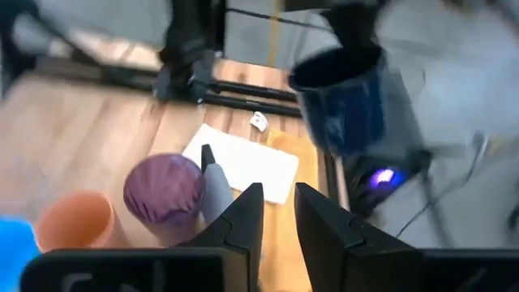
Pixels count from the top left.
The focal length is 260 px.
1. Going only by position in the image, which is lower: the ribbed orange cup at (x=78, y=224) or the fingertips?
The ribbed orange cup at (x=78, y=224) is lower in the image.
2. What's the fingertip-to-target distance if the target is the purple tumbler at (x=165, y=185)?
It measures 23.2 cm.
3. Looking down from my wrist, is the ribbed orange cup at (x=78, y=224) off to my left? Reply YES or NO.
YES
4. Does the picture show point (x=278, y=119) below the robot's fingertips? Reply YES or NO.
NO.
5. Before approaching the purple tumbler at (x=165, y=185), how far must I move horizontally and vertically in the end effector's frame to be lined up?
The in-plane displacement from the gripper axis to the purple tumbler at (x=165, y=185) amounts to 11.8 cm to the left and 9.3 cm down.
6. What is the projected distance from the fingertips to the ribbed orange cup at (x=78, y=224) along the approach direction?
18.5 cm ahead.
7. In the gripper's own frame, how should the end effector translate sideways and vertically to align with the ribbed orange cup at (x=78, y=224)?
Shift 24.2 cm to the left and 15.6 cm down.
